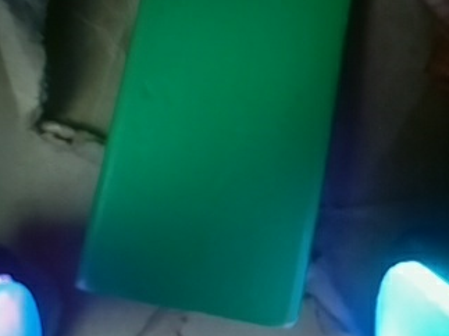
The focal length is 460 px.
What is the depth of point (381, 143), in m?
0.073
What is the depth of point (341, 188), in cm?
7.4
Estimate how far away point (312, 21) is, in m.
0.062
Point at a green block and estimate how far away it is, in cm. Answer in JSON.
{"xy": [206, 204], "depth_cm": 6.0}
